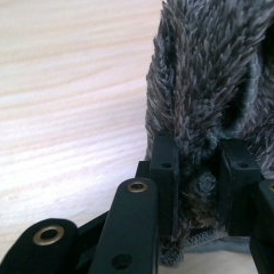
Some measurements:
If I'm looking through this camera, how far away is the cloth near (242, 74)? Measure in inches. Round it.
3 in
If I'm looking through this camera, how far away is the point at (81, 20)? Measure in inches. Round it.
10 in
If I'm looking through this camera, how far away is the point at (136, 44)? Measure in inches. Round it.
9 in
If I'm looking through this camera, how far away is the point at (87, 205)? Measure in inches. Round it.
6 in
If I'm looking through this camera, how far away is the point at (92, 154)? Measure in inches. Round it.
7 in
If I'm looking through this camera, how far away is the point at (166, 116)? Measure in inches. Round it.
4 in
